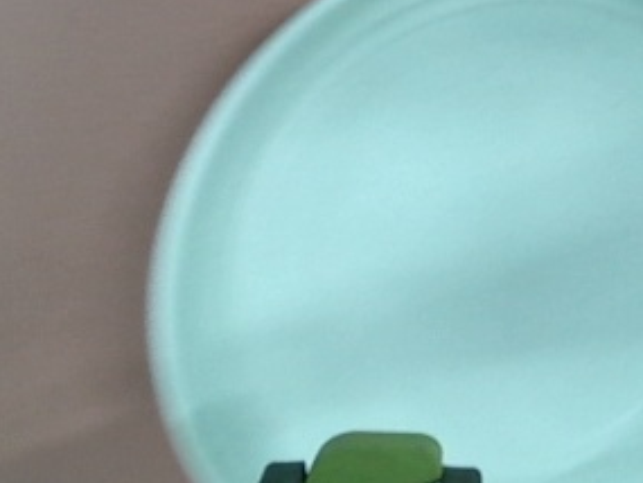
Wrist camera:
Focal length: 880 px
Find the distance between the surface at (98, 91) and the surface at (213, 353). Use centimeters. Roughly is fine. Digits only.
7
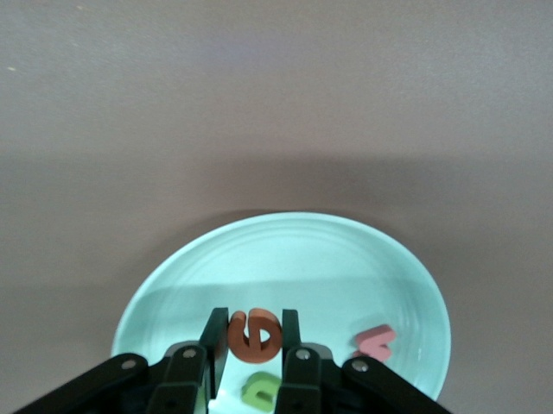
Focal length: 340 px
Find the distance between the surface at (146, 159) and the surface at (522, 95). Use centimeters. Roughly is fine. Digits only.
22
